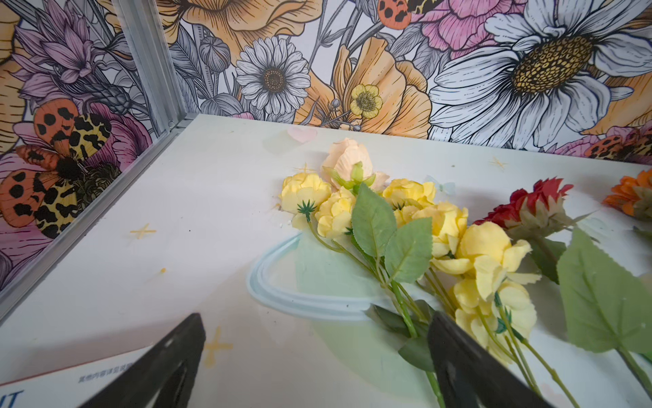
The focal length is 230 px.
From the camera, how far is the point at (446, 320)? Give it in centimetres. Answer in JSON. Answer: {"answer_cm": 9}
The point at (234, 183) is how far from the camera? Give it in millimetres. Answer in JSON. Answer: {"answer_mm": 284}
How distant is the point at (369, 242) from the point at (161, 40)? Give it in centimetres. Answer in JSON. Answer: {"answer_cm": 39}
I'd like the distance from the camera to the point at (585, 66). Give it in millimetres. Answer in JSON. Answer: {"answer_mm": 348}
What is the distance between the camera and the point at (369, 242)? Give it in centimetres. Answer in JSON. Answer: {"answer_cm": 19}
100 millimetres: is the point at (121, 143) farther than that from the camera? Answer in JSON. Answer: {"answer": true}
